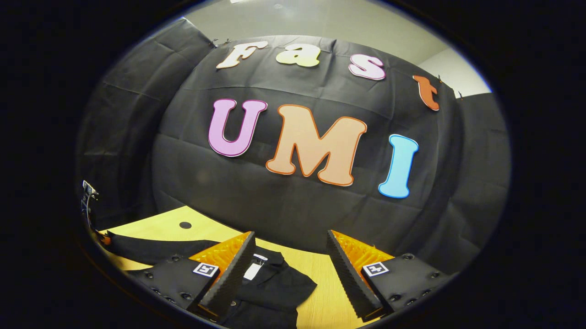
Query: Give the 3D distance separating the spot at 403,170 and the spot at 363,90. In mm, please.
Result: Roughly 440 millimetres
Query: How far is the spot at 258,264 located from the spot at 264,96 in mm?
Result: Roughly 756 millimetres
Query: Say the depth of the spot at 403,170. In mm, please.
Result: Roughly 512 millimetres
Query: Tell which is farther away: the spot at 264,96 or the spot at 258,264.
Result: The spot at 264,96
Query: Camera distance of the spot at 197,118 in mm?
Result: Roughly 616 millimetres
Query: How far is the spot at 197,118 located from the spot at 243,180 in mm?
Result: Roughly 461 millimetres
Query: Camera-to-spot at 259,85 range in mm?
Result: Roughly 571 millimetres
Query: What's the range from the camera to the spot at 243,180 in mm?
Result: Roughly 631 millimetres
